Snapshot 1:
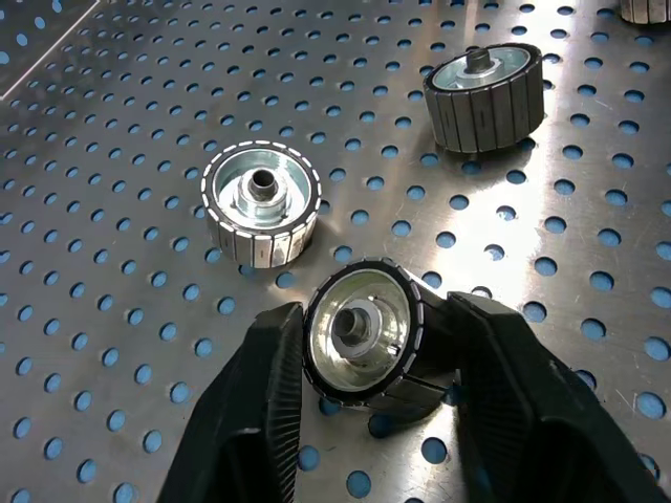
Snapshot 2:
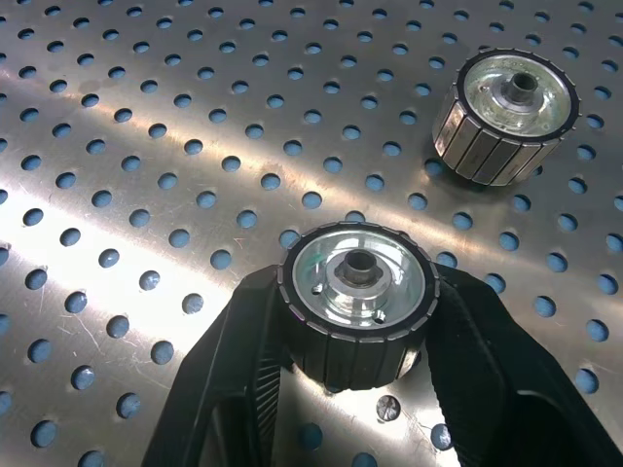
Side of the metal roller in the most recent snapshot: right.
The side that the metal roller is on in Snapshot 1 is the right.
